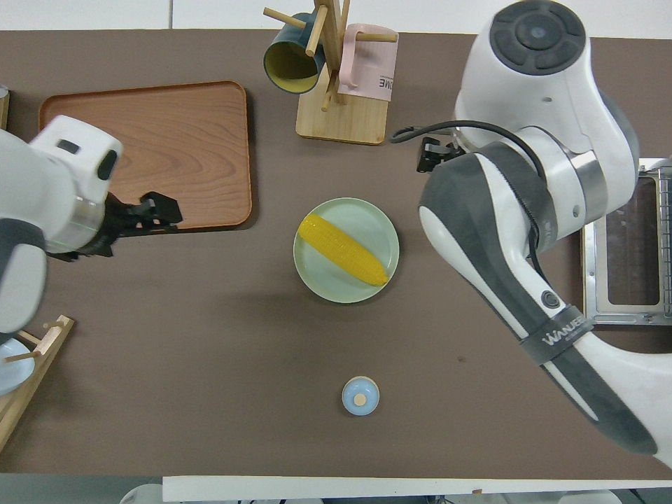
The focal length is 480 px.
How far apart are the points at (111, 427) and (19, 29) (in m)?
0.744
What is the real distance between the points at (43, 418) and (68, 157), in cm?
58.7
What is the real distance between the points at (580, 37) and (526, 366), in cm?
61.8
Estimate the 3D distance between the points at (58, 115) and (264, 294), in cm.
50.3
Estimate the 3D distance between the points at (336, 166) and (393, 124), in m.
0.129
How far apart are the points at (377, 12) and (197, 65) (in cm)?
34.7
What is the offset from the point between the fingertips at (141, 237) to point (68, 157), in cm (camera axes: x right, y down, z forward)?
2.5, -6.9, -19.4
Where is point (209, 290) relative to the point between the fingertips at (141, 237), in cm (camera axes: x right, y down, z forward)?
2.2, 8.8, 20.1
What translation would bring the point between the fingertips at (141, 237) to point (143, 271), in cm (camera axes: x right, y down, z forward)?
-9.2, 5.4, 19.6
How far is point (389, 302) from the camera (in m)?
0.846
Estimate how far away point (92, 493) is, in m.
1.567
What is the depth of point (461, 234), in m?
0.362
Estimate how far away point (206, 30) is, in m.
0.880
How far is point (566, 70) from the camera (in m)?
0.339
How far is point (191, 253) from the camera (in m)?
0.847
